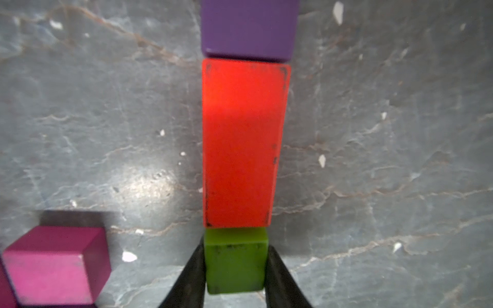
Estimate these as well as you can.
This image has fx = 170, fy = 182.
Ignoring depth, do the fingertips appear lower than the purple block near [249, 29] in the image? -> Yes.
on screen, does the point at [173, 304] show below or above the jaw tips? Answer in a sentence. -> The point at [173, 304] appears below the jaw tips in the picture.
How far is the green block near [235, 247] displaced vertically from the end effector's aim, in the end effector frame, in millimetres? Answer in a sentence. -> To line the gripper up with the green block near [235, 247] in its own frame, it must move 18 millimeters up.
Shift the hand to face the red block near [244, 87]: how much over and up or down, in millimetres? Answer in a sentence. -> Lining the jaws up with the red block near [244, 87] requires a translation of 2 millimeters right and 81 millimeters up.
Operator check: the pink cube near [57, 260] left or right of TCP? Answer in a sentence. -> To reach the pink cube near [57, 260], the hand has to go left.
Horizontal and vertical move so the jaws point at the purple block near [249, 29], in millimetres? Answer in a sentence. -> The alignment correction needed for the purple block near [249, 29] in the gripper's own frame is 3 millimeters right and 96 millimeters up.
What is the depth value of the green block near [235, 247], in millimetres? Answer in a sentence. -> Seen from the camera, the green block near [235, 247] lies at a depth of 78 millimeters.
